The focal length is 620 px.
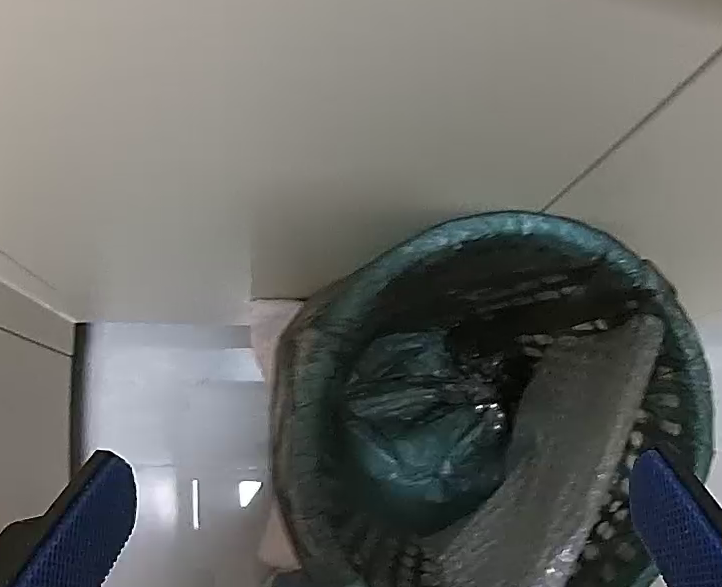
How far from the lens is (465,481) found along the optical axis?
573 mm

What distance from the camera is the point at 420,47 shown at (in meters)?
0.206

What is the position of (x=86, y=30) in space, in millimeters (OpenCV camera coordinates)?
(-95, -90, 184)

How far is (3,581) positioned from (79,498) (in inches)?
0.86

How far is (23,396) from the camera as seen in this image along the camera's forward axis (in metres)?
0.565

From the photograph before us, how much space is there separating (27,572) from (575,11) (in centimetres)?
20.7

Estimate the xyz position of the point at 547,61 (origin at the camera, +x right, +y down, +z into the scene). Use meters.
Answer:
(0.069, -0.086, 0.210)

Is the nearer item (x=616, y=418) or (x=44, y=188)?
(x=44, y=188)

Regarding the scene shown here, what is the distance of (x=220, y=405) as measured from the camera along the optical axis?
796 millimetres

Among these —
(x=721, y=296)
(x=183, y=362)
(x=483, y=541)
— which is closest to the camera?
(x=483, y=541)

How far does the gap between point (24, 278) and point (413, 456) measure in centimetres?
40.4

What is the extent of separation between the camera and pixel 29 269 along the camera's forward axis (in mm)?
475

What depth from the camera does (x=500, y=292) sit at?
46.7cm

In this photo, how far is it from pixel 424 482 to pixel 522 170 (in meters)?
0.361

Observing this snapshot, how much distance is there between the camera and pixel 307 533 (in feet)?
1.063

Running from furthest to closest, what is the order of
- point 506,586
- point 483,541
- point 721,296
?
1. point 721,296
2. point 483,541
3. point 506,586

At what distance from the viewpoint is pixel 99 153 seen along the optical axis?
0.278m

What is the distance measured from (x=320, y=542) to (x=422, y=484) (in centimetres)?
26.4

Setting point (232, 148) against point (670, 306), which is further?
point (670, 306)

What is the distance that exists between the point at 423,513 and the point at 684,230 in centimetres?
33.9

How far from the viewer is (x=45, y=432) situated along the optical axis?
623mm

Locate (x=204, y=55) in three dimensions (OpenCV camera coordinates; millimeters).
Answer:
(-57, -86, 206)

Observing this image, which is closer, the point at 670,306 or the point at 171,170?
the point at 171,170
